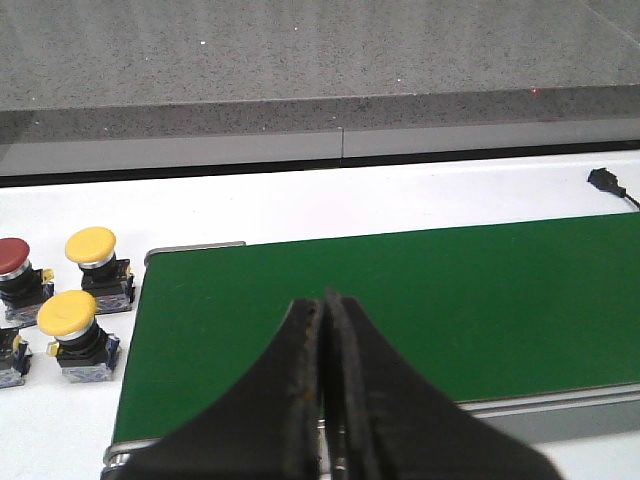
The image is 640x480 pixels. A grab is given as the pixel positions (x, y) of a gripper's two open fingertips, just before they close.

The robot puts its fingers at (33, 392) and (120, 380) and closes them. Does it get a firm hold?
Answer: No

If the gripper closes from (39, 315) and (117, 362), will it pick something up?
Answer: Yes

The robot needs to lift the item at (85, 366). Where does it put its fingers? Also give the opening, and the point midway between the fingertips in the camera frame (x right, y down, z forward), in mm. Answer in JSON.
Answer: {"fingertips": [[36, 356], [118, 311]], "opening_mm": 60, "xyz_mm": [-178, 85, 365]}

